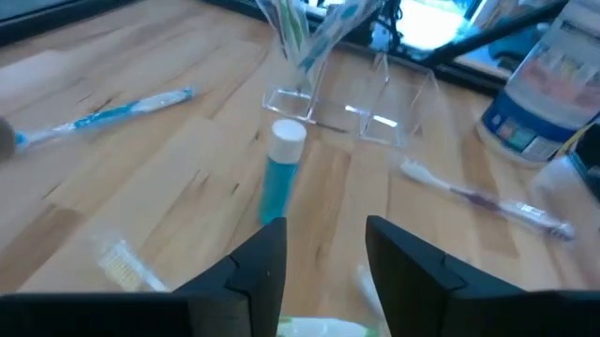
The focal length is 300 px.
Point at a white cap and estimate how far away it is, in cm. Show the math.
Pixel: (288, 131)
Opposite edges: (283, 163), (290, 120)
Size in the image = √((290 − 283)² + (163 − 120)²) = 44 px
True size ≈ 2.9 cm
Distance = focal length × true size / size in the image = 300 × 2.9 / 44 = 19.8 cm
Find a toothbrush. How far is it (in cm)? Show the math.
Pixel: (532, 216)
Opposite edges: (401, 167), (574, 233)
Size in the image = √((574 − 401)² + (233 − 167)²) = 185 px
True size ≈ 18.8 cm
Distance = focal length × true size / size in the image = 300 × 18.8 / 185 = 30.5 cm
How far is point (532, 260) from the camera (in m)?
0.28
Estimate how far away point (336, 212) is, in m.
0.27
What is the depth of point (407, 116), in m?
0.43
